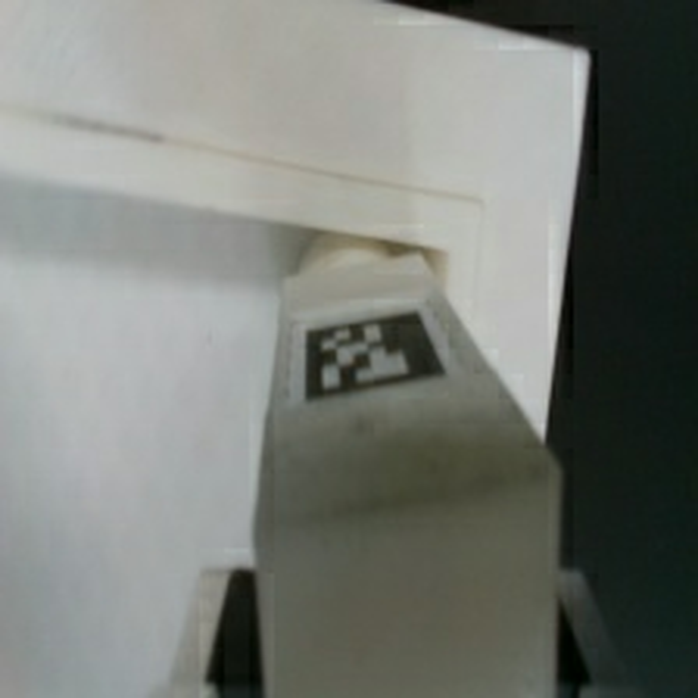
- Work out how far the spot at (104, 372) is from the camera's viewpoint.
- 0.134 meters
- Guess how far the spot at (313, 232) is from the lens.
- 0.131 meters
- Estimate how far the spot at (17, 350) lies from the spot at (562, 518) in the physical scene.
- 0.160 meters
